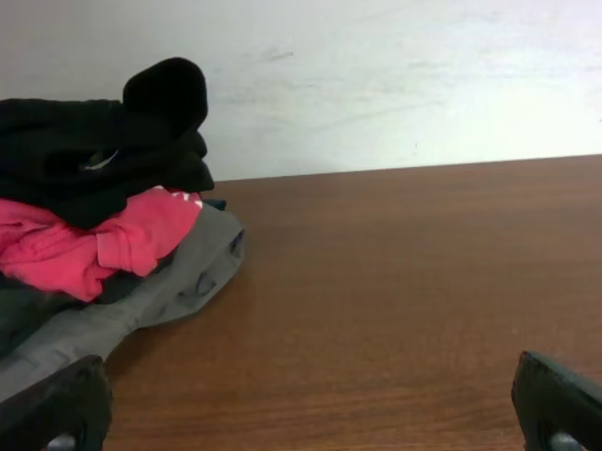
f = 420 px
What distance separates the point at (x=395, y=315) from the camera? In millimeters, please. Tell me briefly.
350 millimetres from the camera.

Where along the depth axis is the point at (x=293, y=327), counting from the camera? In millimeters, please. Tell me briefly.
Approximately 349 millimetres.

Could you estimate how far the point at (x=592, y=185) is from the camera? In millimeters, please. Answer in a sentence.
It's about 517 millimetres away.

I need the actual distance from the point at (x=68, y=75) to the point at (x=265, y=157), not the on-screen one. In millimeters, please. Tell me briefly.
Approximately 282 millimetres.

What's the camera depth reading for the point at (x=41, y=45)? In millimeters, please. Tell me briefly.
About 547 millimetres from the camera.

